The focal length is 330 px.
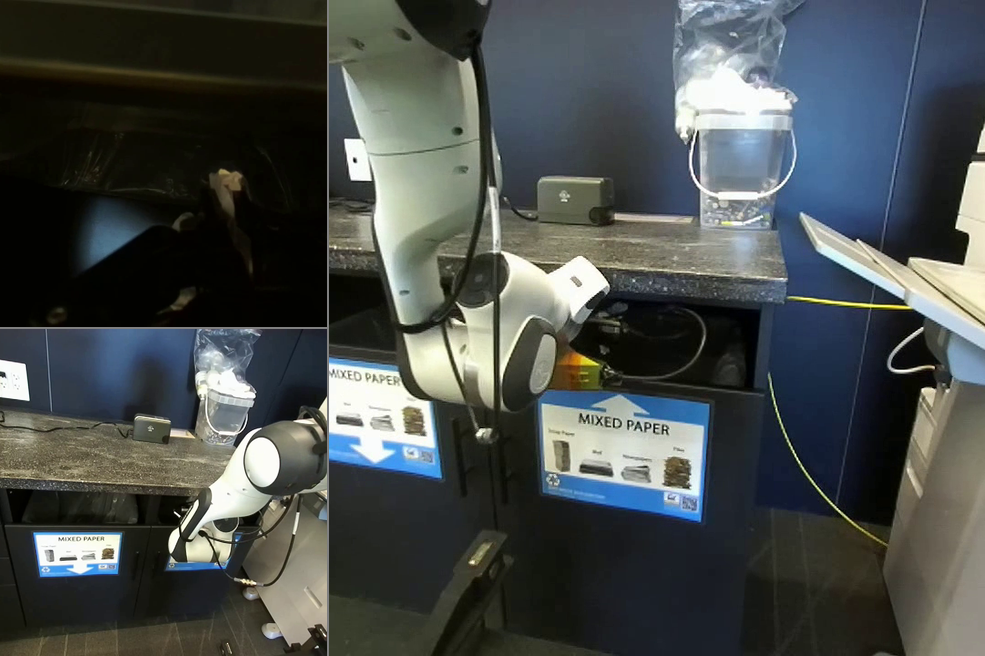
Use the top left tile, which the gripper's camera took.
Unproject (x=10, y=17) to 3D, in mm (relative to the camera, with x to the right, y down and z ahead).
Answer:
(-38, -36, 83)

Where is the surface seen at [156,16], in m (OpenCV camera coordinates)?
(-0.002, -0.035, 0.080)

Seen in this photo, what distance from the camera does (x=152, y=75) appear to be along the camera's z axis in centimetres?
7.8

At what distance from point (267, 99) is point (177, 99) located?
21 mm

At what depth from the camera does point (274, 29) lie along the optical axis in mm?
78

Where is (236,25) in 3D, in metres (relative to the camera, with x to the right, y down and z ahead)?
(0.017, -0.033, 0.079)

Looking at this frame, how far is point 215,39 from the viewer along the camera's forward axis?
7.8cm

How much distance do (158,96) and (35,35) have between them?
34 millimetres

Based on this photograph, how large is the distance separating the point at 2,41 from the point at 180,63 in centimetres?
4.4

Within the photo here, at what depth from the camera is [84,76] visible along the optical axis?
0.080 m

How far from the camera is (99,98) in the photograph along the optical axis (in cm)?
8.6

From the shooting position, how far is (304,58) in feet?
0.249

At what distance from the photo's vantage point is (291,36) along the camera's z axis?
77 millimetres

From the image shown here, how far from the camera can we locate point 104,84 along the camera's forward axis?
0.265 feet

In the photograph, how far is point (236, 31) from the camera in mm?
78
